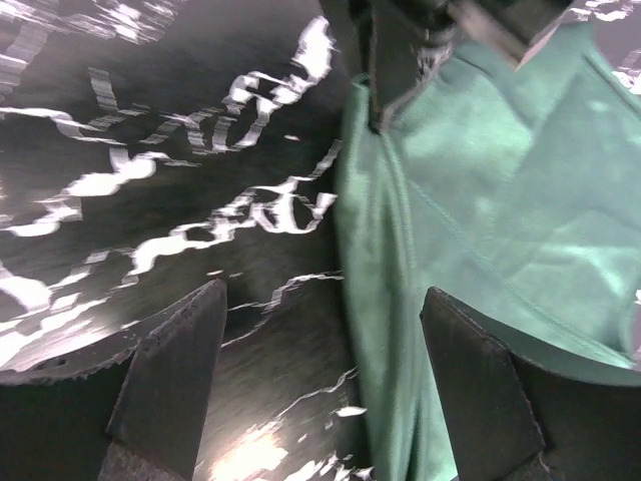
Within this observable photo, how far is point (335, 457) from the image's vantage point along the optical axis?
19.2 cm

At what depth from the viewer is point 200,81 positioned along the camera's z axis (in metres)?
0.17

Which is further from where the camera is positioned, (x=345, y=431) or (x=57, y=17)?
(x=345, y=431)

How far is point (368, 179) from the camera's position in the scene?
0.18m

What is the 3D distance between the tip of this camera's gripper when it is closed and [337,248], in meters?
0.05

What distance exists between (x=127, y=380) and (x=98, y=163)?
0.11m

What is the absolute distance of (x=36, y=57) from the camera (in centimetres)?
14.5

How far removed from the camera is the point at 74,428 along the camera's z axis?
6.2cm

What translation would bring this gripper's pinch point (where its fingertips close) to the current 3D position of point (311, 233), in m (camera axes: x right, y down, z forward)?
(-0.004, -0.025, 0.038)

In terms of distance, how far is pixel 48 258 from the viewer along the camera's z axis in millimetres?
147

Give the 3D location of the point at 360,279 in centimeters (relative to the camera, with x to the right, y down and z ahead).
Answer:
(1.7, 1.6, 18.5)

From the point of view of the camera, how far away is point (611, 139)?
27.0cm

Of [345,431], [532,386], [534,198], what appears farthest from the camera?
[534,198]

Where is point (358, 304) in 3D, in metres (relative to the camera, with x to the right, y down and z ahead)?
(0.016, 0.028, 0.188)

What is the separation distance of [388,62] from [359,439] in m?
0.17

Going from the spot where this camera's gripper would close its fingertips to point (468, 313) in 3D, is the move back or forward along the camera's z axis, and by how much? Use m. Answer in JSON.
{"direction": "back", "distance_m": 0.038}

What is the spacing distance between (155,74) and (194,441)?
14.0 centimetres

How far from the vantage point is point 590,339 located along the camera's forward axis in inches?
10.07

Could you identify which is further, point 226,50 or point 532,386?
point 226,50

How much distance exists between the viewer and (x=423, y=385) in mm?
196

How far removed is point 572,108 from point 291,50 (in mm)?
193

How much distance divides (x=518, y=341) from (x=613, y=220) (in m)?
0.24

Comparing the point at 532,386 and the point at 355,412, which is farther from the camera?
the point at 355,412

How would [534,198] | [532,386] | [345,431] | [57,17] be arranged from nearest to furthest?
1. [532,386]
2. [57,17]
3. [345,431]
4. [534,198]

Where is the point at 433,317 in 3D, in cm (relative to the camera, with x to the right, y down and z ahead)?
(3.7, 2.5, 13.4)

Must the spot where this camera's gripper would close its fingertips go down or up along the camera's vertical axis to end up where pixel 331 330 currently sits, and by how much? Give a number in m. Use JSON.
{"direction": "down", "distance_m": 0.022}

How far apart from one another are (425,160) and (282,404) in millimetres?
142
